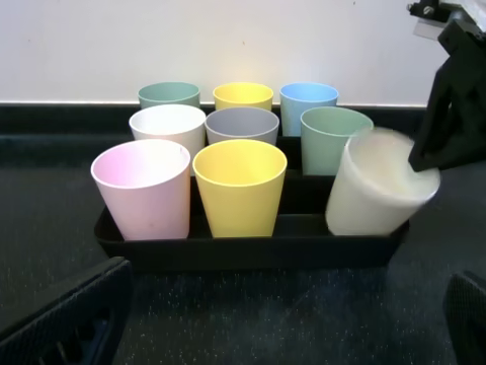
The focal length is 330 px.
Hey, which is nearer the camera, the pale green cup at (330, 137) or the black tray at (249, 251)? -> black tray
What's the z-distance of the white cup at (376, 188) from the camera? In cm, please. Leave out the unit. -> 24.6
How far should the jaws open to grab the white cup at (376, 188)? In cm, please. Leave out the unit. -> 7.1
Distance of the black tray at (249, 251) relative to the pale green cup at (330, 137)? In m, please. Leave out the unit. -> 0.143
